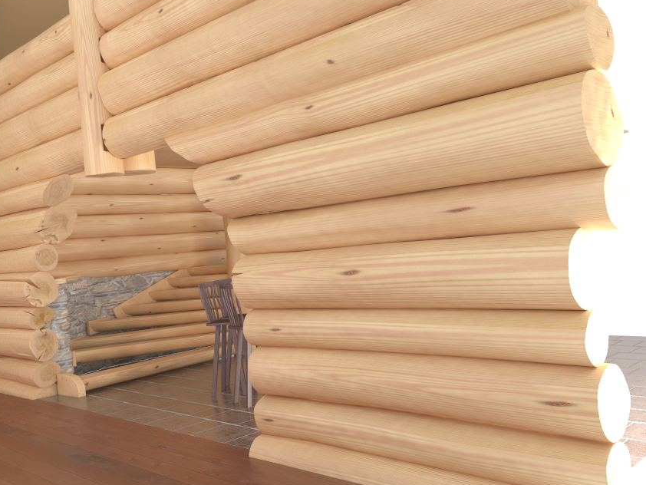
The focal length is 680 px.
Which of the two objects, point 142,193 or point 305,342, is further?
point 142,193

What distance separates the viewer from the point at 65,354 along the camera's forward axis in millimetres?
9100

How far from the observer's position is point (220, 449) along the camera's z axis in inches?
228

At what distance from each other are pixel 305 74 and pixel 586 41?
6.78 ft

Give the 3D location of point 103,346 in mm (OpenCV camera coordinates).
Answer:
(-3159, 1501, 9867)

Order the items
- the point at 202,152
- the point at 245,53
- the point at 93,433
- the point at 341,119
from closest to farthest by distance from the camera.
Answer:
the point at 341,119 < the point at 245,53 < the point at 202,152 < the point at 93,433

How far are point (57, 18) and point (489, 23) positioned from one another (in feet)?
31.0

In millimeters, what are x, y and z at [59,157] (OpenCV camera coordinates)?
(-3017, -970, 7854)

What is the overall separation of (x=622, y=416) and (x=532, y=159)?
4.91ft

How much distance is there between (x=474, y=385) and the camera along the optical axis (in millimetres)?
4028

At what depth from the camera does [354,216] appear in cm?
480

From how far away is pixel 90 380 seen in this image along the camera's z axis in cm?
882

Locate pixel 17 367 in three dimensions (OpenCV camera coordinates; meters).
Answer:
(-4.11, 1.68, 9.21)

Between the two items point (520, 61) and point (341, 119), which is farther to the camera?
point (341, 119)

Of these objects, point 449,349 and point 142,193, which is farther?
point 142,193

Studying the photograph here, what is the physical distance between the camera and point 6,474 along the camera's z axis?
5643 millimetres

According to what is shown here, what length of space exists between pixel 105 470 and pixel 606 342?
3967 mm

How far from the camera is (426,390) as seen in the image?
4.27 m

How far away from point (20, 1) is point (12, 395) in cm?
608

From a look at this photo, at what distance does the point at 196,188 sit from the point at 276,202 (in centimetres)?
95

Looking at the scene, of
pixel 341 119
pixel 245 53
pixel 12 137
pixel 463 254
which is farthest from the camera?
pixel 12 137

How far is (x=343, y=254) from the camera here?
15.8 ft

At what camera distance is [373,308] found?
4.74m
